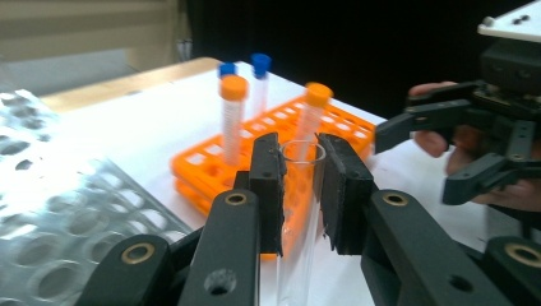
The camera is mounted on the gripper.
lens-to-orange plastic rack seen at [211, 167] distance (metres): 0.251
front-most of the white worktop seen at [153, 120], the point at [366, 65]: white worktop seen at [153, 120]
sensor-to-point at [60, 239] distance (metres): 0.144
